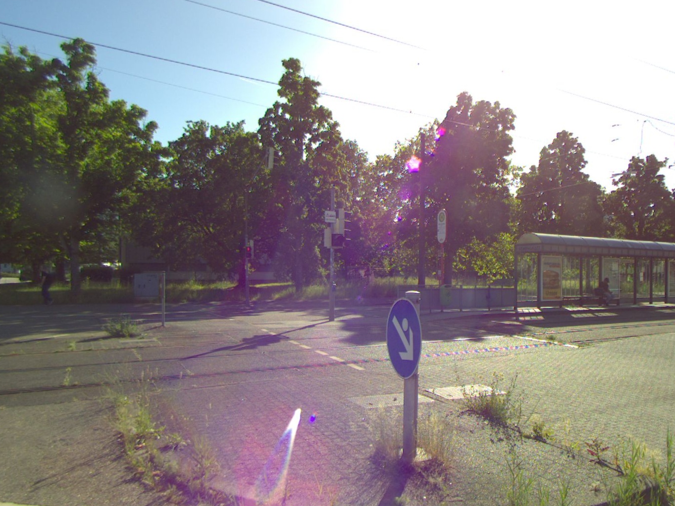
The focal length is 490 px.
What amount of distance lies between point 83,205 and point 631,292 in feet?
89.4

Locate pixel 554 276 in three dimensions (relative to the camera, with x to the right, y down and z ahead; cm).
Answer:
(936, 96, 2034)

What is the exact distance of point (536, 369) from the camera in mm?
7190

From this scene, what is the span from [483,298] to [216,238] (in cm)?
2323

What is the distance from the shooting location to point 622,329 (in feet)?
38.8

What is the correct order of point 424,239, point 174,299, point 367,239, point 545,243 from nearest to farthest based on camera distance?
point 545,243
point 174,299
point 424,239
point 367,239

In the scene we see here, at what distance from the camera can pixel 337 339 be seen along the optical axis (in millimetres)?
10168

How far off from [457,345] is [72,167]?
22.3 m

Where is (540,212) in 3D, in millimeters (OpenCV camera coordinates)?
(17231, -3315, 40401)

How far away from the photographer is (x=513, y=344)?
9.53 meters

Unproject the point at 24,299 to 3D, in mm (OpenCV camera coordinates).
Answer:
(-13961, 2011, 22791)

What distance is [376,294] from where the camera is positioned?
2932 cm

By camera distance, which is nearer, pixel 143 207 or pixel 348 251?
pixel 143 207

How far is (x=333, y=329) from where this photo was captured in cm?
1183

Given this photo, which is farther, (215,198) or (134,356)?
(215,198)

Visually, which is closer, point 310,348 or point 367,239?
point 310,348

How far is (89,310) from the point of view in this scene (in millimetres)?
19409

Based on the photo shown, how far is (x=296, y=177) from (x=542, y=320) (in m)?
16.5

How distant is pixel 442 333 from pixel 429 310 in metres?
5.63

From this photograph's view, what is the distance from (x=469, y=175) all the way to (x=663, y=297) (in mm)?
13736

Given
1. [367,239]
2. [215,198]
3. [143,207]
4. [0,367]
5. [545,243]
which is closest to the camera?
[0,367]

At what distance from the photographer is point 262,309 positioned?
19.9m

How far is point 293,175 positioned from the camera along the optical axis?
27287 millimetres
